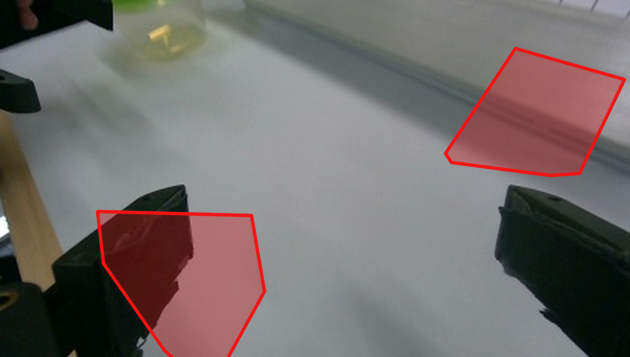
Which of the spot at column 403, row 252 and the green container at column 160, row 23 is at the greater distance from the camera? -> The green container at column 160, row 23
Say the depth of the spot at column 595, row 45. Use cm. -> ~24.6 centimetres
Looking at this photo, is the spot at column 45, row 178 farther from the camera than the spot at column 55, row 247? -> Yes
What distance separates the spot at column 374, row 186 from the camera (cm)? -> ~20.5 centimetres
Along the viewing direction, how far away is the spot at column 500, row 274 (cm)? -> ~16.3 centimetres
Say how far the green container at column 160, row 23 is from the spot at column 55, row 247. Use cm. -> ~22.6 centimetres
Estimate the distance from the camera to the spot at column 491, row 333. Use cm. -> ~14.7 centimetres
